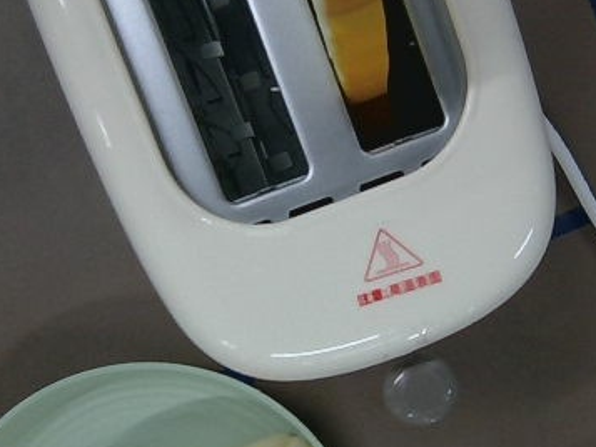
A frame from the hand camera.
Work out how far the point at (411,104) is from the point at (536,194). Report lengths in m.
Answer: approx 0.046 m
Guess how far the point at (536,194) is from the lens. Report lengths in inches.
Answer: The depth is 8.8 in.
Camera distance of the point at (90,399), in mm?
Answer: I'd say 372 mm.
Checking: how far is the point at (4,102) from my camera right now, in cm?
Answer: Roughly 38.4 cm from the viewpoint.
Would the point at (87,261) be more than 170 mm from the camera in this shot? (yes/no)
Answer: Yes
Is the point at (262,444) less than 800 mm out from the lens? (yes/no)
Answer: Yes
